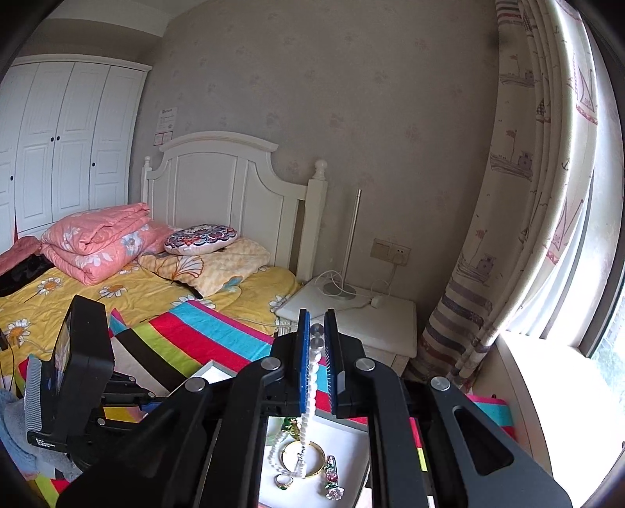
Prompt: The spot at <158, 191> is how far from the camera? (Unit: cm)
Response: 149 centimetres.

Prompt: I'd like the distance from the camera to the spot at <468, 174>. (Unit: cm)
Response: 85 centimetres.

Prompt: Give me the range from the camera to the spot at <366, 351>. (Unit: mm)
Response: 771 millimetres.

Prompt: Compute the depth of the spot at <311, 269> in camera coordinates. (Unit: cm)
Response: 118 centimetres.

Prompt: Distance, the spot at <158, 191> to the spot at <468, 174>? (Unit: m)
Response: 1.96 metres.

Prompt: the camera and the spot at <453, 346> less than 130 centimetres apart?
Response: Yes.

